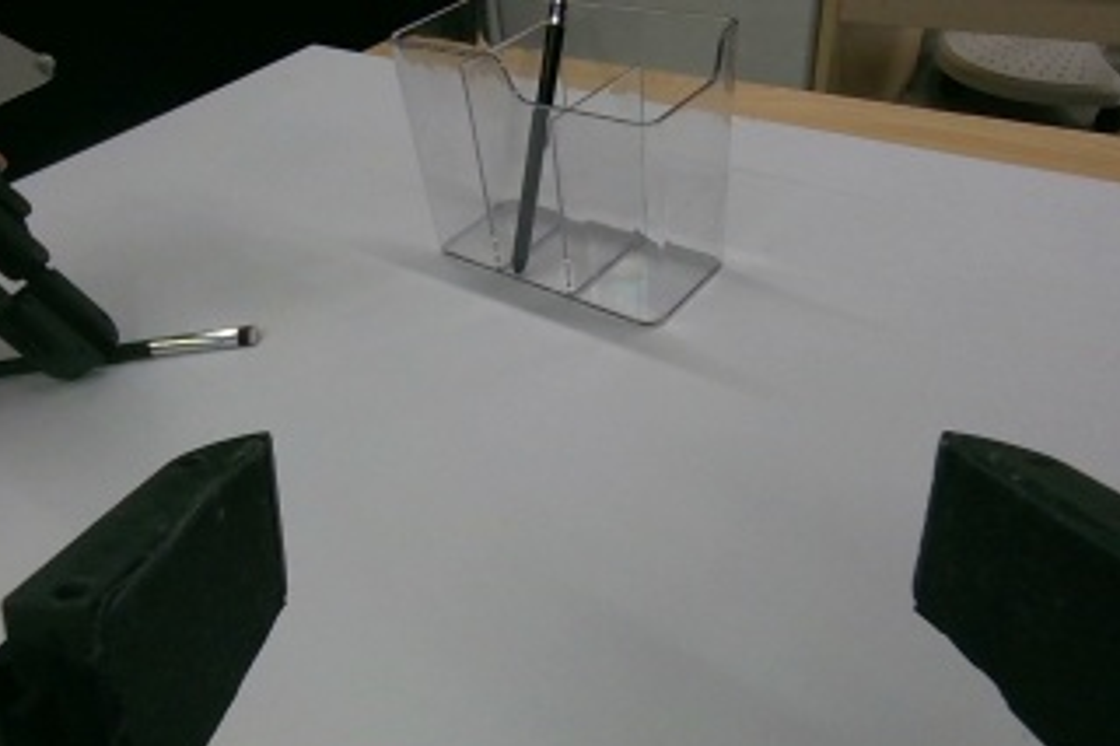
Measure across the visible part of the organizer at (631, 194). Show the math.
True size ≈ 13.2 cm
Opposite edges: (418, 149), (725, 169)
Apparent size = √((725 − 418)² + (169 − 149)²) = 308 px
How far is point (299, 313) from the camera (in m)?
0.352
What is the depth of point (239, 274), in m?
0.385
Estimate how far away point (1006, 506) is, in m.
0.084
